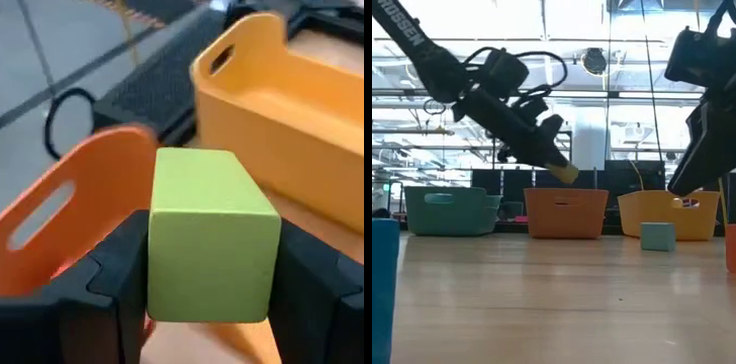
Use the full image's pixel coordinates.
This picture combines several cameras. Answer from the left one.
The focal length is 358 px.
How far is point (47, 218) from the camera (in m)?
0.200
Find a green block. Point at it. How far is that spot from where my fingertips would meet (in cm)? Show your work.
Where the fingertips would meet: pixel (201, 232), depth ≈ 11.0 cm
Green block: pixel (211, 235), depth ≈ 8.1 cm
Forward = object depth − fingertip depth = 8.1 − 11.0 = -2.9 cm
Right of the fingertips ≈ 0.0 cm
Down from the fingertips ≈ -0.4 cm
Total distance = √(forward² + right² + down²) = √((-2.9)² + 0.0² + (-0.4)²) = 2.9 cm
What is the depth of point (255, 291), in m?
0.085
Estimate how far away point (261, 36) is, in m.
0.328
